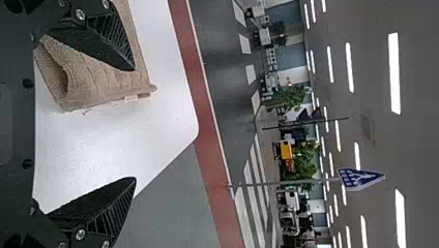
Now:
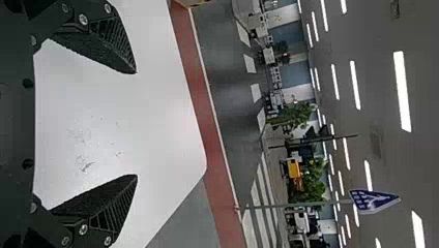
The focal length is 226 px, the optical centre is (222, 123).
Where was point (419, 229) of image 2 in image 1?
[401, 207]
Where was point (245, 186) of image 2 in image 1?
[239, 166]
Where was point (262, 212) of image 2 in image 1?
[254, 189]
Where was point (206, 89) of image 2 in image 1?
[201, 69]
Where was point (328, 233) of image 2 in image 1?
[317, 212]
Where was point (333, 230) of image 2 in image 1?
[322, 210]
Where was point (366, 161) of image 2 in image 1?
[356, 144]
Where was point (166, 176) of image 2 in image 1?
[161, 137]
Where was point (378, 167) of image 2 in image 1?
[367, 150]
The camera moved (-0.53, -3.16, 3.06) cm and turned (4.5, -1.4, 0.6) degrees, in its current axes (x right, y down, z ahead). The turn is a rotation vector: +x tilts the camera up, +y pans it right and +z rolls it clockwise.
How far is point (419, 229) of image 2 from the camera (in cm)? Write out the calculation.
Match in image 1: (401, 207)
Lens distortion: small
With the camera's turn undone = (401, 207) rotated by (-4.5, 1.4, -0.6) degrees = (417, 228)
Parallax in x = 417 - 419 = -2 px, too small to triangulate
Depth ≈ 373.2 cm
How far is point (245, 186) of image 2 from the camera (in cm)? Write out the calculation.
Match in image 1: (239, 166)
Lens distortion: small
With the camera's turn undone = (239, 166) rotated by (-4.5, 1.4, -0.6) degrees = (245, 185)
Parallax in y = 185 - 186 = -1 px, too small to triangulate
Depth ≈ 420.7 cm
